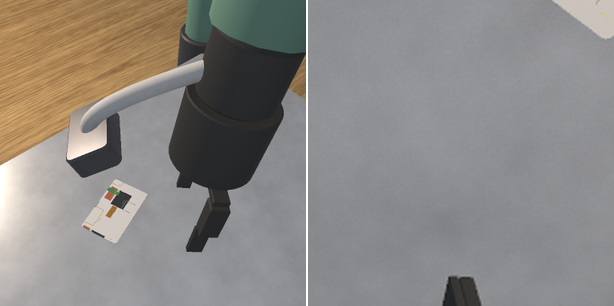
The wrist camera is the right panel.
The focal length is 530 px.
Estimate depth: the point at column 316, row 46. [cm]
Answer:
The point at column 316, row 46 sits about 20.1 cm away.
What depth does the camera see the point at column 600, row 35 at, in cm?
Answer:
21.2 cm, roughly.
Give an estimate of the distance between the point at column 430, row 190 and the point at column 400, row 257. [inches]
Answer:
1.5 in
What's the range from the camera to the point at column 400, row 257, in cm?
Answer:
The camera is 24.8 cm from the point at column 400, row 257.
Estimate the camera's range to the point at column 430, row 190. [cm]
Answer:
Roughly 23.4 cm from the viewpoint.
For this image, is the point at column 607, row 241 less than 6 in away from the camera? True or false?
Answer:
false
